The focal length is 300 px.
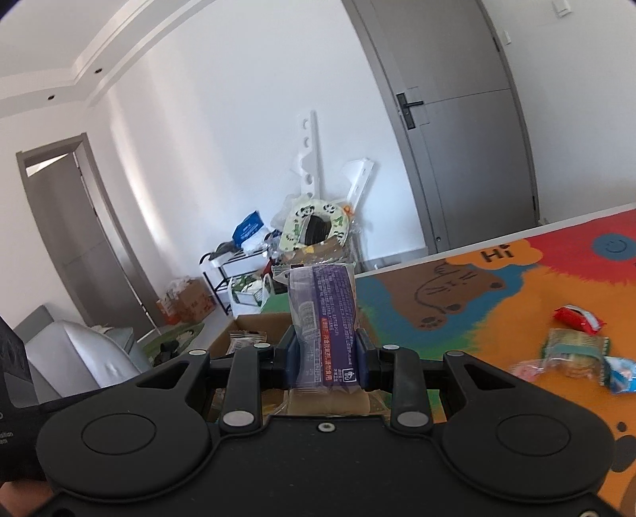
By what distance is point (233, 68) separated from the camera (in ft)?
5.29

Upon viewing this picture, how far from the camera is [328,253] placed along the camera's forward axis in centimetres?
171.7

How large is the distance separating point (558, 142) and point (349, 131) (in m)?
1.24

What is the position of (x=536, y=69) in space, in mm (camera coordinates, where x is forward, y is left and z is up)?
(989, -1080, 998)

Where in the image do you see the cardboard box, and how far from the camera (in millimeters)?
[254, 326], 310 millimeters

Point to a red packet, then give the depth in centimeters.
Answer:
(578,318), 21.9 centimeters

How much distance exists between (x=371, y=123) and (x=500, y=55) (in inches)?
39.07

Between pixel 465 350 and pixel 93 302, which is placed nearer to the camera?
pixel 465 350

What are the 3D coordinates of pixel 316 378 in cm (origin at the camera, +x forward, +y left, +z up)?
(11.1, 0.4, -4.5)

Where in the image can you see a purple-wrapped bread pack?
(324, 310)

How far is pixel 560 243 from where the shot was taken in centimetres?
37.4

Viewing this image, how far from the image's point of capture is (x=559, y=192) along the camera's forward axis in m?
1.26

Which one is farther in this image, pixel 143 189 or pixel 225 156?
pixel 143 189

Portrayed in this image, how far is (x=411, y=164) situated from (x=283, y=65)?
1.03 m

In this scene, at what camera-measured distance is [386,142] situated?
5.531 ft

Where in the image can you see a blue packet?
[622,370]

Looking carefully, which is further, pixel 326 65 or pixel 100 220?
pixel 100 220

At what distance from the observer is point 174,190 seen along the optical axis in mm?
2114

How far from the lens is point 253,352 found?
93 millimetres

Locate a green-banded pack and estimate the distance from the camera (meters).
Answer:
(572, 350), 0.196 meters

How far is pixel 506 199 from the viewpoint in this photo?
5.508 feet

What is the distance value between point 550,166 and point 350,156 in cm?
123.9
